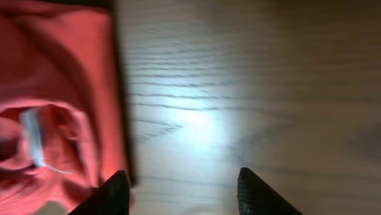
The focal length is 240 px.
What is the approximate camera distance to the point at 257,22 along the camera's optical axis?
14.9 cm

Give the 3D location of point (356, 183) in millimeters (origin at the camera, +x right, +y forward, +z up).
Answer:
(137, 202, -63)

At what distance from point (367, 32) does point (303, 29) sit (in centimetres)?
3.7

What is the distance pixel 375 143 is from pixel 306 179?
57 mm

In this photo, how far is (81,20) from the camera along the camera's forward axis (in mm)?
152

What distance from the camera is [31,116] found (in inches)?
6.15

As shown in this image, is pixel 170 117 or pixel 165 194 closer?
pixel 170 117

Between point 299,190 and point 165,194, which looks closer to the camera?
point 299,190

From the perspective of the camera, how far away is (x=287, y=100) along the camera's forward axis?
0.173 meters

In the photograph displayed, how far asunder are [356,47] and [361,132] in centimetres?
6.7

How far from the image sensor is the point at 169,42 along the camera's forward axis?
0.162 m

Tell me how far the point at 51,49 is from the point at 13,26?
2.7 cm

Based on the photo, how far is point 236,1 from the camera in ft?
0.476

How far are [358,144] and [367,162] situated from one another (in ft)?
0.065

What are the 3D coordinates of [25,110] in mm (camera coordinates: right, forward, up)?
(-114, 160, -2)

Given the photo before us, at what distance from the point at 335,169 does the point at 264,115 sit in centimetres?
7.7

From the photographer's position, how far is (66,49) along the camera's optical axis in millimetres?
157

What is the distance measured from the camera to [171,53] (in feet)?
0.542

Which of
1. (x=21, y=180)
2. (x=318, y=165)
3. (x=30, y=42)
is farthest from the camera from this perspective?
(x=318, y=165)

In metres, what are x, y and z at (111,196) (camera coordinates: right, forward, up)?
(-0.024, 0.072, -0.027)

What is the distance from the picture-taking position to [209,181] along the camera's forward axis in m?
0.220

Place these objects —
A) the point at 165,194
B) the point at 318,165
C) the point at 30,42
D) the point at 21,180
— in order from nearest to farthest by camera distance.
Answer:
the point at 30,42
the point at 21,180
the point at 318,165
the point at 165,194

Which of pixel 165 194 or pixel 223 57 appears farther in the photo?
pixel 165 194
